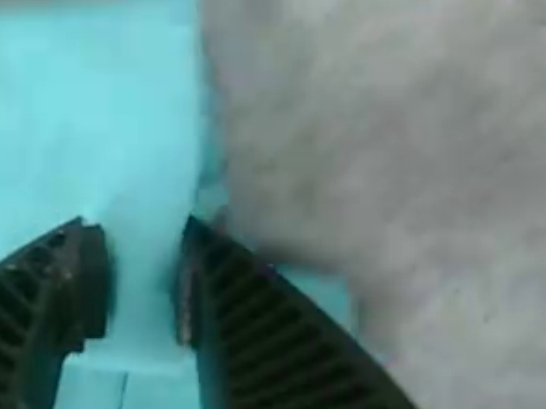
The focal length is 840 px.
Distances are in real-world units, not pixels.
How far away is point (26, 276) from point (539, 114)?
0.322 ft

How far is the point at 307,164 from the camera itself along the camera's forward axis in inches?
6.39

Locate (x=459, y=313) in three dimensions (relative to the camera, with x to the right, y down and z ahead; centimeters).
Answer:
(3.8, 2.2, 18.2)

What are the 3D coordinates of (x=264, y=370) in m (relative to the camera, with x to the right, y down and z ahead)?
(-0.001, 0.020, 0.102)

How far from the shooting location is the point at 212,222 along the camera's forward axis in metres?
0.166

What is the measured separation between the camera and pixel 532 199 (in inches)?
6.71

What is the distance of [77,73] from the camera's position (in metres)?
0.139

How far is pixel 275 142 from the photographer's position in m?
0.159

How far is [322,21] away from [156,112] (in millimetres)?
34

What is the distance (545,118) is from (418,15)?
0.032 metres

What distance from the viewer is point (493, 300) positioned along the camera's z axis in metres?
0.181

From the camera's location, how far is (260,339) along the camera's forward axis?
10.8 cm

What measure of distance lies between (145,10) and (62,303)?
5.2 cm

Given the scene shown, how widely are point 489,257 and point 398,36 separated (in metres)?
0.051

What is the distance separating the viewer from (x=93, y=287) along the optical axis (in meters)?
0.128

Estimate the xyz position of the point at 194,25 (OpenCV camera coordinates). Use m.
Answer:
(-0.013, -0.030, 0.139)

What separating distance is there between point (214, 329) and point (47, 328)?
0.072ft

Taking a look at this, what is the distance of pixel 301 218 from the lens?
168mm
